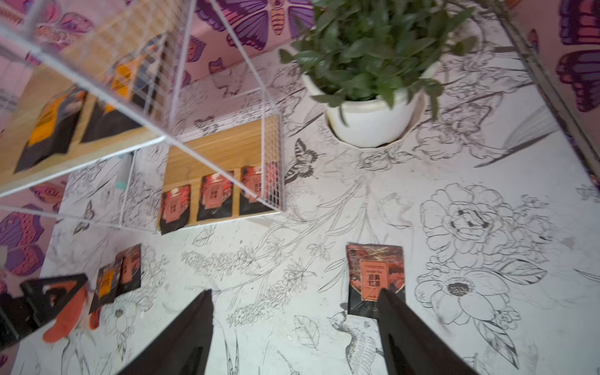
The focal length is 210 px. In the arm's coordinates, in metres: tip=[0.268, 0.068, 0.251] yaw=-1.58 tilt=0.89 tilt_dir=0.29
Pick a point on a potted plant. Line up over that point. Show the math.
Potted plant: at (373, 46)
Where the gripper would land: (351, 282)
Offset right in the image ≈ 0.054 m
Offset up in the image ≈ 0.182 m
Image right, in the arm's axes = (cos(yaw), sin(yaw)) = (cos(-1.58), sin(-1.58)) = (-0.009, -1.000)
Image up, in the arm's axes = (-sin(yaw), cos(yaw)) = (1.000, -0.009)
Move = offset right * image right + offset up * image up = 0.054 * (-0.009, -1.000) + 0.182 * (1.000, -0.009) = (0.182, -0.056) m
Goal = tip + move = (0.268, 0.068) + (0.182, -0.056) = (0.450, 0.012) m
Distance to move = sqrt(0.182^2 + (-0.056)^2) = 0.190 m
Lined up before moving (within 0.02 m)? 0.190 >= 0.02, so no
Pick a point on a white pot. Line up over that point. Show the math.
White pot: at (378, 124)
Where the gripper would land: (351, 282)
Offset right in the image ≈ 0.058 m
Offset up in the image ≈ 0.182 m
Image right, in the arm's axes = (cos(yaw), sin(yaw)) = (cos(-1.58), sin(-1.58)) = (-0.009, -1.000)
Image up, in the arm's axes = (-sin(yaw), cos(yaw)) = (1.000, -0.009)
Move = offset right * image right + offset up * image up = 0.058 * (-0.009, -1.000) + 0.182 * (1.000, -0.009) = (0.181, -0.060) m
Goal = tip + move = (0.268, 0.068) + (0.181, -0.060) = (0.449, 0.008) m
Distance to move = sqrt(0.181^2 + (-0.060)^2) = 0.191 m
Lined up before moving (within 0.02 m)? 0.191 >= 0.02, so no
